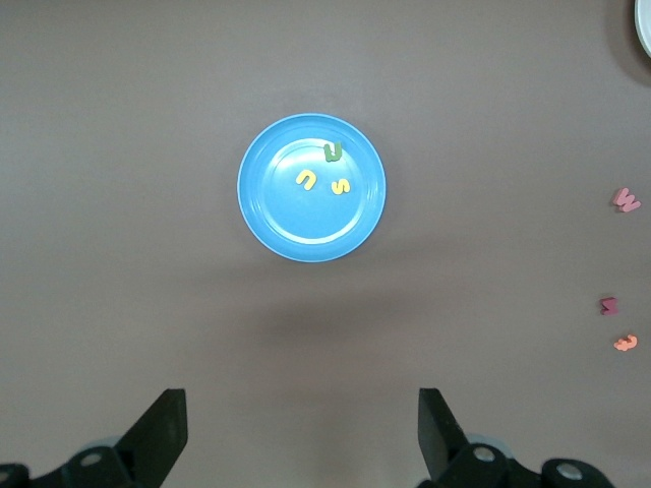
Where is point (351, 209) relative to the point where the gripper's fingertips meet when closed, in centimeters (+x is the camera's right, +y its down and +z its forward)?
(4.2, -11.6, 38.2)

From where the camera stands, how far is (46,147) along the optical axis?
0.531 m

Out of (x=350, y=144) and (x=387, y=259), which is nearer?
(x=350, y=144)

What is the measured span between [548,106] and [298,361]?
1.665 feet

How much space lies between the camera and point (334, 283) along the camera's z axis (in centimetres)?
57.4

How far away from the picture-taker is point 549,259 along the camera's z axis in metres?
0.575

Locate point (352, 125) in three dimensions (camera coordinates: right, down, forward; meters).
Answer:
(0.032, -0.167, 0.534)

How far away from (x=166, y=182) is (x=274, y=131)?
0.167 m

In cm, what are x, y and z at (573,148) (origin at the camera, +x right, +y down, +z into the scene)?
(34.2, -13.9, 54.6)

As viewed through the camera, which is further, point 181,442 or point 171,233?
point 171,233

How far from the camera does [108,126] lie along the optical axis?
528mm

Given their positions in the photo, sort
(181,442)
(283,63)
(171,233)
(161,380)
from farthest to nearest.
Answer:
1. (161,380)
2. (171,233)
3. (283,63)
4. (181,442)

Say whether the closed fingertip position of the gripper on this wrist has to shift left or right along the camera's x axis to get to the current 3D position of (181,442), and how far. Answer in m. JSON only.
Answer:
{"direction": "left", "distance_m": 0.045}

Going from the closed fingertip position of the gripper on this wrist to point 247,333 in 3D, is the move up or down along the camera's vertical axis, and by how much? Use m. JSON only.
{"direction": "down", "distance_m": 0.065}

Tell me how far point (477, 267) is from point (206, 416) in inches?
18.50

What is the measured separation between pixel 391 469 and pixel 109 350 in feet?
1.571

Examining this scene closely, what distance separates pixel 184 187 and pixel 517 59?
19.01 inches

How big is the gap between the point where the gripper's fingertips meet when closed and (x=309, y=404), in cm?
48.0

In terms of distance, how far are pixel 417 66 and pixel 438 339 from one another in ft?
1.275

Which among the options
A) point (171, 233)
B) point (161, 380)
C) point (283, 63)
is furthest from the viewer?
point (161, 380)

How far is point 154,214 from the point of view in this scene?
55.0 centimetres

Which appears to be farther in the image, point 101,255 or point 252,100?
point 101,255

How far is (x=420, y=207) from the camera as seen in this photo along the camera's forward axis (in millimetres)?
556

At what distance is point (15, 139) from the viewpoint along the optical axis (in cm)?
52.8

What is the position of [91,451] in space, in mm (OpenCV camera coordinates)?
(-64, 55, 105)

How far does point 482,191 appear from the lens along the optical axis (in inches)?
21.82

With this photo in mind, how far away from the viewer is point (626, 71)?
52.9cm
